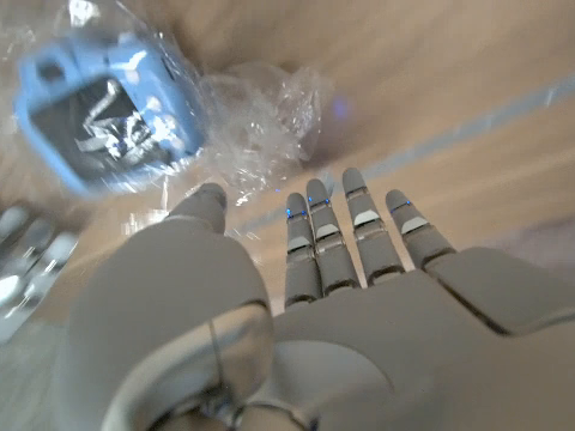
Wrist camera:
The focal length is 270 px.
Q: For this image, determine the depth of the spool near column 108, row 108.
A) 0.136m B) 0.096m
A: A) 0.136m
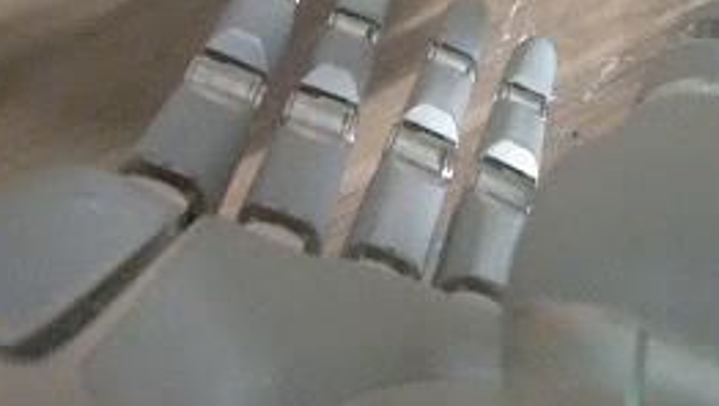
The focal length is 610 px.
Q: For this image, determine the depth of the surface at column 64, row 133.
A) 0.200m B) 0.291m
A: A) 0.200m
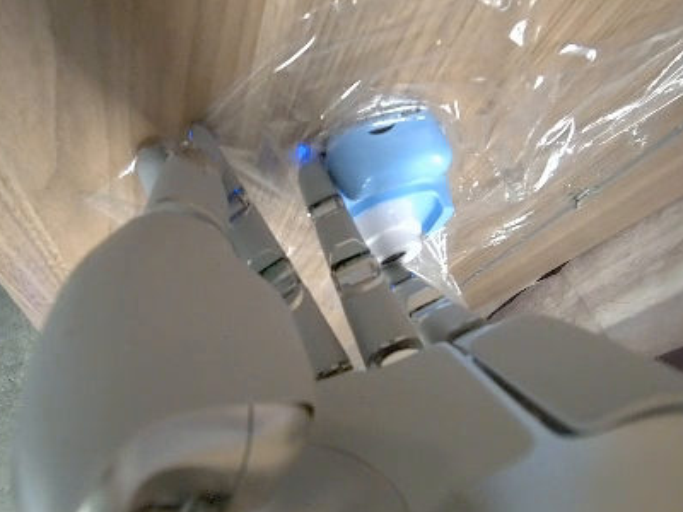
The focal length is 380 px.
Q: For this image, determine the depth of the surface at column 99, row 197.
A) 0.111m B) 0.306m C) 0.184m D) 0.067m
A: A) 0.111m
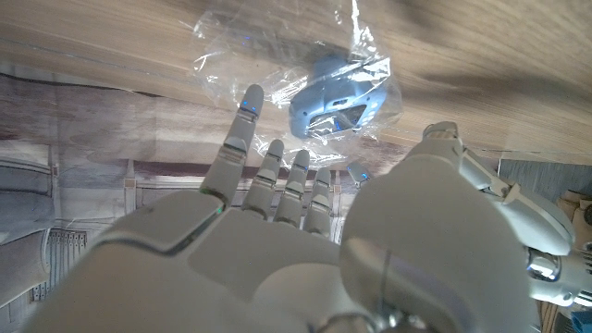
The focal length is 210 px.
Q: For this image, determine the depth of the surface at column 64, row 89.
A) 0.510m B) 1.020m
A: A) 0.510m
